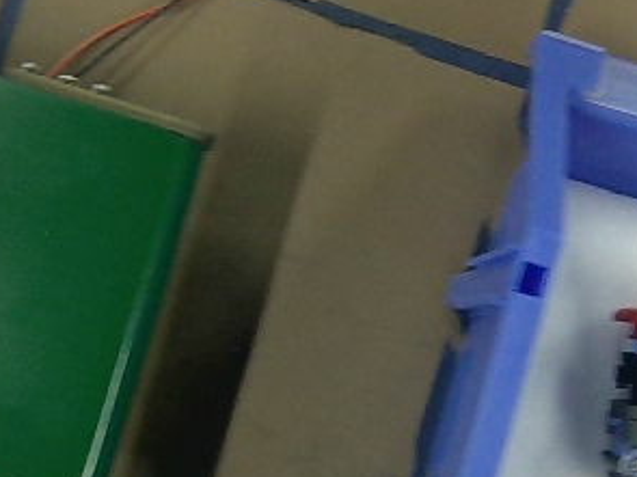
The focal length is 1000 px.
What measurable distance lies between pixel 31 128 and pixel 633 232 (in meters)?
0.252

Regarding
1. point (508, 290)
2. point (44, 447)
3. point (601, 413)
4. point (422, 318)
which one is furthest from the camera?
point (422, 318)

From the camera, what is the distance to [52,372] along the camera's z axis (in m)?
0.378

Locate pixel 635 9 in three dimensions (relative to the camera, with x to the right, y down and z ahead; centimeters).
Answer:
(14.4, -10.3, 46.9)

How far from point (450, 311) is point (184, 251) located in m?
0.123

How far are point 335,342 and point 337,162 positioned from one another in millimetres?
81

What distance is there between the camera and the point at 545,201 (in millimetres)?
332

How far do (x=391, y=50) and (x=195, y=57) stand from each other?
89 mm

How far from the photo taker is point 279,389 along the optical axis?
0.449 meters

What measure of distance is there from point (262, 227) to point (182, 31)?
97mm

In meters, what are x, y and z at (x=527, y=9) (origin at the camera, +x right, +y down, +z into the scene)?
(0.095, -0.103, 0.468)

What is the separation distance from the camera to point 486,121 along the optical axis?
46.3 cm

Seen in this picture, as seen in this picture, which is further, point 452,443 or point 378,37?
point 378,37

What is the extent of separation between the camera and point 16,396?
376mm

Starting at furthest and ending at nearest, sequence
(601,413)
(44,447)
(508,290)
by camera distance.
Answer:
1. (601,413)
2. (44,447)
3. (508,290)

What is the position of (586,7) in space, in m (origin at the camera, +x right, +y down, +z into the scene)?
(0.121, -0.104, 0.469)

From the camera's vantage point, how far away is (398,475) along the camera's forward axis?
1.465 ft

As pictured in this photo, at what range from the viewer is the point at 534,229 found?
0.319 metres

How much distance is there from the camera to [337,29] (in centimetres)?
46.5

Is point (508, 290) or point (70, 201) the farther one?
point (70, 201)

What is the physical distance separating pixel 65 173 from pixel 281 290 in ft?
0.379

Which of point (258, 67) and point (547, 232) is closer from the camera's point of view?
point (547, 232)

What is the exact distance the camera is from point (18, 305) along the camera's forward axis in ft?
1.250
